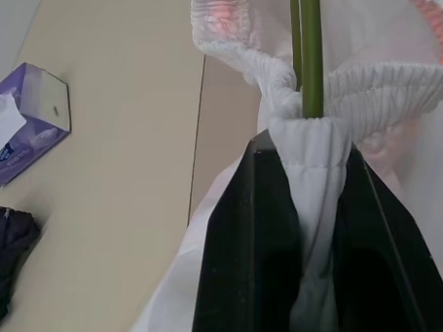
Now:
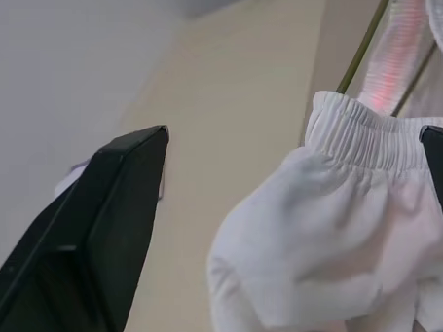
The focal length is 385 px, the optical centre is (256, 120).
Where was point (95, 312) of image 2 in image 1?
on the gripper
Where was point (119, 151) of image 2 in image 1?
on the gripper
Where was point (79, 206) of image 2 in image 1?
on the gripper
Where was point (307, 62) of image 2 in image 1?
out of view
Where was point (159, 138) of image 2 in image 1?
on the gripper
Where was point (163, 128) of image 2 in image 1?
on the gripper
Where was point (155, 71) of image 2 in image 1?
out of view
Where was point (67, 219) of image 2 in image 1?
on the gripper
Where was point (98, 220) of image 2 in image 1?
on the gripper
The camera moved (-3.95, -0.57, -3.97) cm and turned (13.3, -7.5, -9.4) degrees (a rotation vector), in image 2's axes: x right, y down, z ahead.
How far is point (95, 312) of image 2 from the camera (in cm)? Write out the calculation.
Same point in image 1: it moves with the camera, so can't triangulate
Depth by eye: about 6.7 cm
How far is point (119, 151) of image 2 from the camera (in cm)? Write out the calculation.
Same point in image 1: it moves with the camera, so can't triangulate
Depth by eye: about 7.7 cm
